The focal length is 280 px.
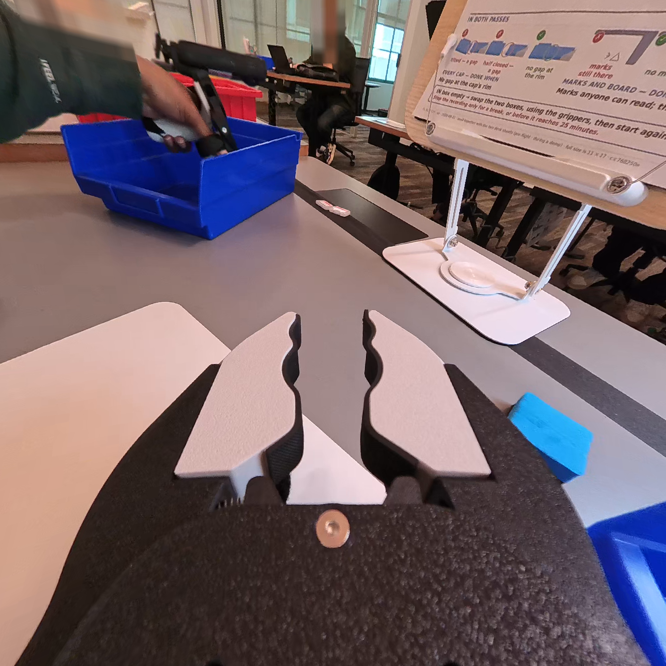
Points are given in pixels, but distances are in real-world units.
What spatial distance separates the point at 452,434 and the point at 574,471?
0.613 feet

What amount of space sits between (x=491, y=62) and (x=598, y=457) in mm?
374

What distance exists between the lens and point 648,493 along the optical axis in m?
0.204

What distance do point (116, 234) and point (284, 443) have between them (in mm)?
442

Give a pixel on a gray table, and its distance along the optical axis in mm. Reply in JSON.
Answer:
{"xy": [252, 274], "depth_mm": 346}

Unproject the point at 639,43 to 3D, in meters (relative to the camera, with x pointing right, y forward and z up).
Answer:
(0.223, 0.204, 0.211)

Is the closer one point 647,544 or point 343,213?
point 647,544

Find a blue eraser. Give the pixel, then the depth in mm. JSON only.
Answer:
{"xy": [551, 436], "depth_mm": 205}

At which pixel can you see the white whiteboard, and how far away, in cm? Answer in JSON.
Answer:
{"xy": [90, 396], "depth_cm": 20.5}

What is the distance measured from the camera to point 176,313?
10.94 inches

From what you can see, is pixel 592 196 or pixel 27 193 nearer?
pixel 592 196

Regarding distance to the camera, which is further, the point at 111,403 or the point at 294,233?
the point at 294,233

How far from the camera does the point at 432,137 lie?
0.314m

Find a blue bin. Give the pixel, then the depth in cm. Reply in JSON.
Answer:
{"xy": [187, 187], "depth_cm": 52.1}

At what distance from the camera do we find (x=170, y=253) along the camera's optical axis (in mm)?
356

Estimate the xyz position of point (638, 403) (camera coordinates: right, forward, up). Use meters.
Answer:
(0.290, 0.266, -0.067)

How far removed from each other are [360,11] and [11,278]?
21.960 feet

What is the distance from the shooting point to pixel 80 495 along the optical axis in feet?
0.529

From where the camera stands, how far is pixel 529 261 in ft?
7.184

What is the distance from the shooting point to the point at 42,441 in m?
0.179

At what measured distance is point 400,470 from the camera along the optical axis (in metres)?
0.068
